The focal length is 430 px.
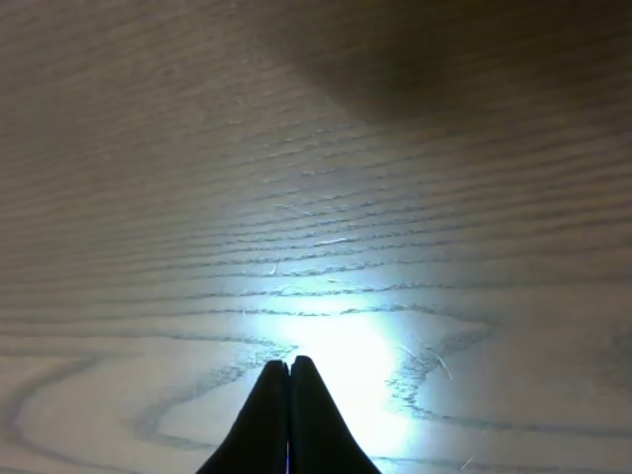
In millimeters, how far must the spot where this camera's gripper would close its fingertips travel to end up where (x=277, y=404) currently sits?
25

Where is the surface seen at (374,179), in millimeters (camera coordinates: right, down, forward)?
(24, -23, 177)

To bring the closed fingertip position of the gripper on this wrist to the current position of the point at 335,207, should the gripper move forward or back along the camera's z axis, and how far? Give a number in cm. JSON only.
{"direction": "forward", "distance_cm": 8.7}

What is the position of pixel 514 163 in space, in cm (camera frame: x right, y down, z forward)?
(7.5, -2.8, 16.7)

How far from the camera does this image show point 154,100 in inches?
7.11

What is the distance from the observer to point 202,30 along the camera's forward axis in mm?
170

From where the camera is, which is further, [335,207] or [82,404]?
[82,404]

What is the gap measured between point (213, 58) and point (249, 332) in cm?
12.4

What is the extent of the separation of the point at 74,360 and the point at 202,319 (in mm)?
84

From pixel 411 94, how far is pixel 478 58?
0.03m

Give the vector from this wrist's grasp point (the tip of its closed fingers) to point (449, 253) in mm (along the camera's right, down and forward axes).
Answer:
(61, -28, 85)

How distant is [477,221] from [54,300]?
0.21 metres

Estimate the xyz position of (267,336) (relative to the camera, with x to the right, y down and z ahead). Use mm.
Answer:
(-23, 47, 204)

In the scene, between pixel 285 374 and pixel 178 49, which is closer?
pixel 285 374

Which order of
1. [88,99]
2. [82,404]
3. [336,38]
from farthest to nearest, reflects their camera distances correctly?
1. [82,404]
2. [88,99]
3. [336,38]

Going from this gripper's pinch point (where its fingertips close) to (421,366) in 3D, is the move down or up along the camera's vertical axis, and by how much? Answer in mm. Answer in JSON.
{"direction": "down", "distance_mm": 24}

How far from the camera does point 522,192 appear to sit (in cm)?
17.0

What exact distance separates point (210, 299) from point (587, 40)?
0.599 feet

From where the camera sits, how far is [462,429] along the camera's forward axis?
20.1 centimetres

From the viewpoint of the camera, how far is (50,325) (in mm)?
222

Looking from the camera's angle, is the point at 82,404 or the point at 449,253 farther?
the point at 82,404

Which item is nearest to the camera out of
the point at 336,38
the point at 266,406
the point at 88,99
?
the point at 266,406

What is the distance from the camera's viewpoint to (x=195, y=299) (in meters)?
0.20

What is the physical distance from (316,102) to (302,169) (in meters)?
0.03

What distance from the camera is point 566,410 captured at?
191 millimetres

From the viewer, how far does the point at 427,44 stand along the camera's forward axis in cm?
16.1

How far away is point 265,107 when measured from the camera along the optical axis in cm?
17.5
